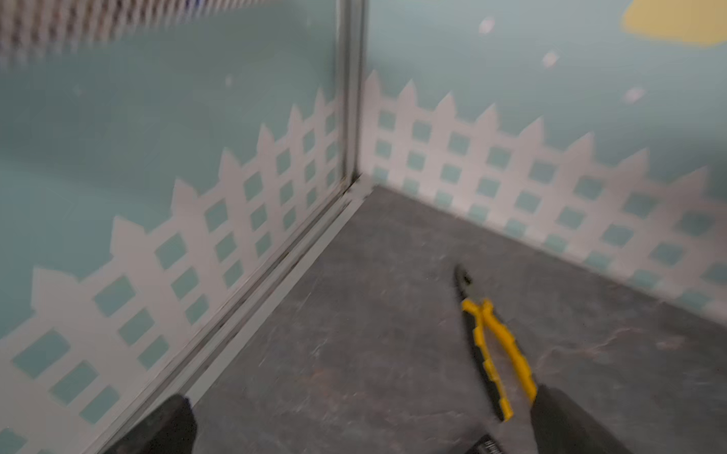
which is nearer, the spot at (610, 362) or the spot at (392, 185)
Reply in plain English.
The spot at (610, 362), I think.
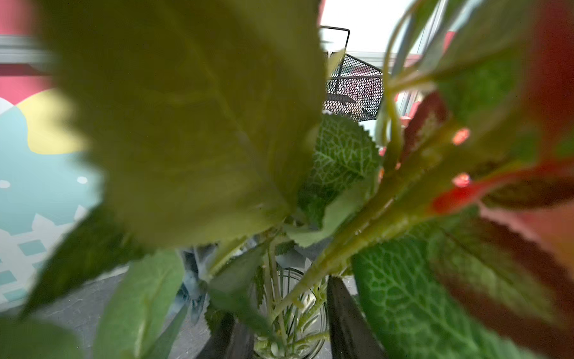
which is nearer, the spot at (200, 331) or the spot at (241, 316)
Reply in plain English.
The spot at (241, 316), I think.
